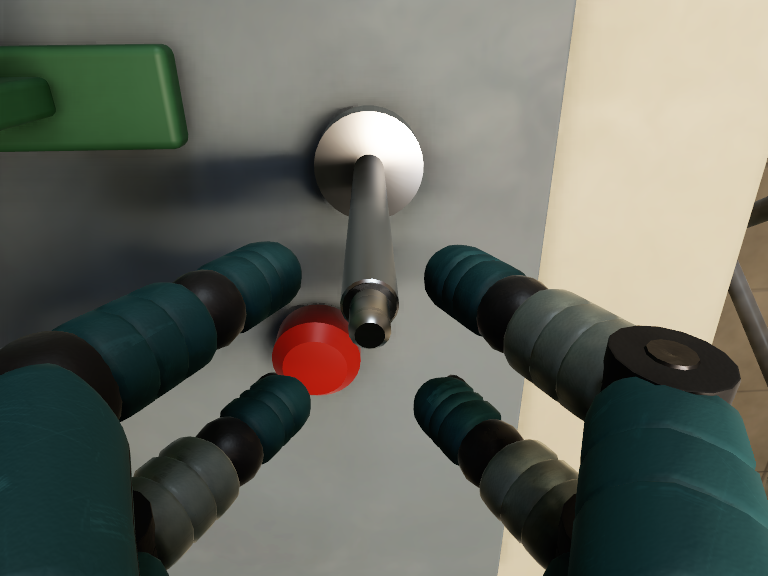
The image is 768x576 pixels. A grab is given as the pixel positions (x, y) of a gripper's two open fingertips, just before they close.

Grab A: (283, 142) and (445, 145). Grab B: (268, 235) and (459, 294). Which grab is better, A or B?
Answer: B

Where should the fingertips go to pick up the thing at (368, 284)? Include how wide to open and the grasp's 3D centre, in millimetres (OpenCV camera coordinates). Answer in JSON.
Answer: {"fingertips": [[293, 263], [438, 262]], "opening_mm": 34, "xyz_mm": [-4, -6, 120]}

